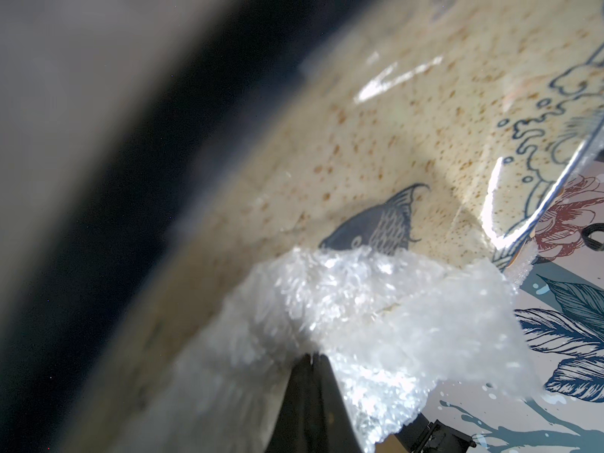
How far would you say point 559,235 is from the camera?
0.575 metres

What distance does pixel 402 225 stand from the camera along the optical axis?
0.322ft

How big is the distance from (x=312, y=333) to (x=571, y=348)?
777 millimetres

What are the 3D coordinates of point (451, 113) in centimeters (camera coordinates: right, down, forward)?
(4.7, -3.3, 7.7)

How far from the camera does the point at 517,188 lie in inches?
4.78

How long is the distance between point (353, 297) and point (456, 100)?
0.230 ft

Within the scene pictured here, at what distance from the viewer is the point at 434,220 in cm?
11.2

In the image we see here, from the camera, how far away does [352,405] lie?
0.391 feet

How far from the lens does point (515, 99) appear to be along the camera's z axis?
0.084 meters

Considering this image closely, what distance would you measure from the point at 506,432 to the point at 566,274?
391 millimetres

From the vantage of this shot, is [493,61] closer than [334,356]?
Yes

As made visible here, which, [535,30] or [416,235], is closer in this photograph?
[535,30]

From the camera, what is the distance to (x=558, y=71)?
0.074 metres

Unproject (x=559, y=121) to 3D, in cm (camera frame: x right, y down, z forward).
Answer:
(9.8, -3.7, 9.2)

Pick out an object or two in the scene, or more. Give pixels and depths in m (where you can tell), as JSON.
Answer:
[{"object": "plate", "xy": [379, 157], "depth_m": 0.069}, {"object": "bubble wrap", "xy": [360, 306]}]

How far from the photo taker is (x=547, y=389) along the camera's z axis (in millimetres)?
570

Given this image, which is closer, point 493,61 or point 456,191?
point 493,61
